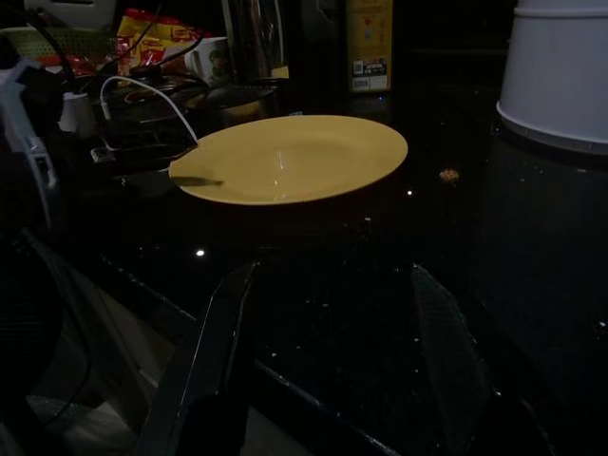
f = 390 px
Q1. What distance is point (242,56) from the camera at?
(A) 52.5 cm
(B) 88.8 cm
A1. A

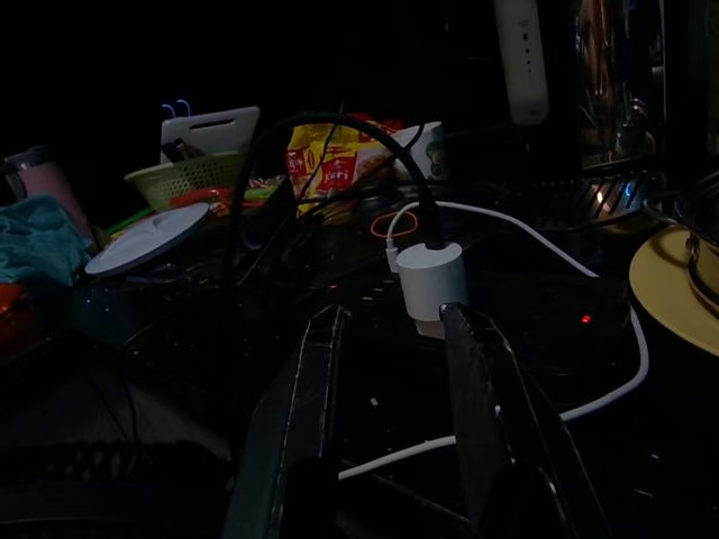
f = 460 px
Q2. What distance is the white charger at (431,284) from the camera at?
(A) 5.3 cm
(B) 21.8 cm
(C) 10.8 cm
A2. B

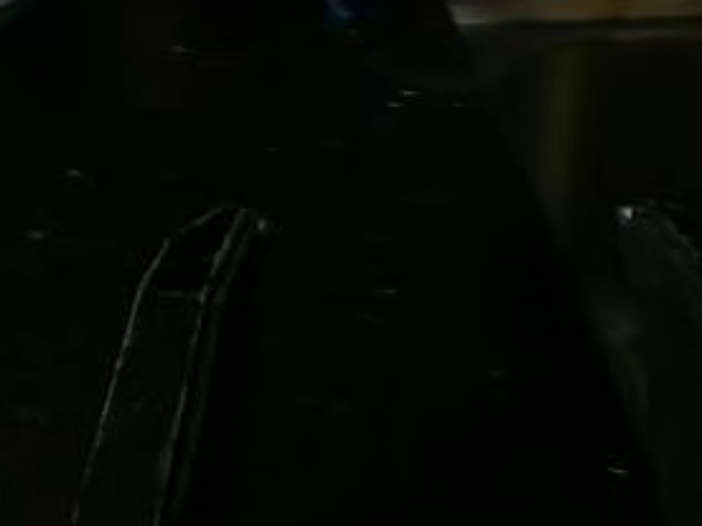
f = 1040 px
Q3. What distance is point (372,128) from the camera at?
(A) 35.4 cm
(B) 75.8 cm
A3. A

